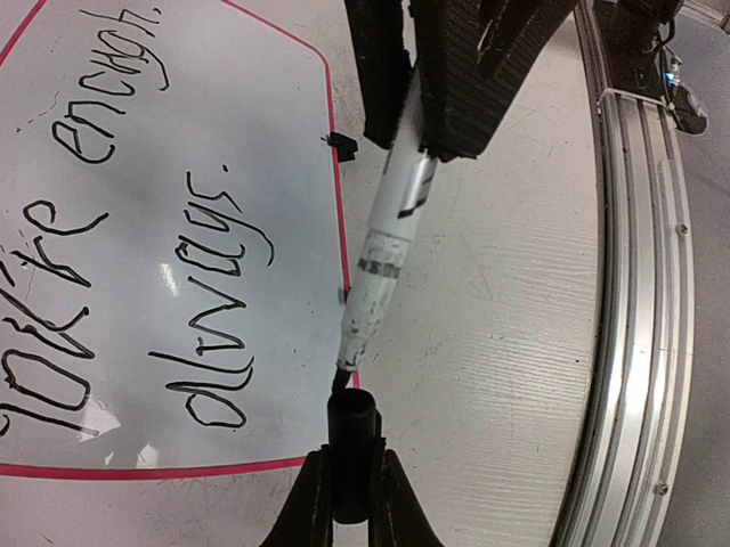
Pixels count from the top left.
How far would I have to move to get from the marker seen at (388, 252) to the surface at (164, 229) in a straight line? Report lengths in inches. Roughly is fine. 8
Estimate how far the surface at (200, 236) lies from the surface at (46, 269) in the physical scene. Report lengths in inches. Roughly is fine. 4
What's the depth of the marker seen at (388, 252) in this frame? Report lengths in inches. Roughly is fine. 3
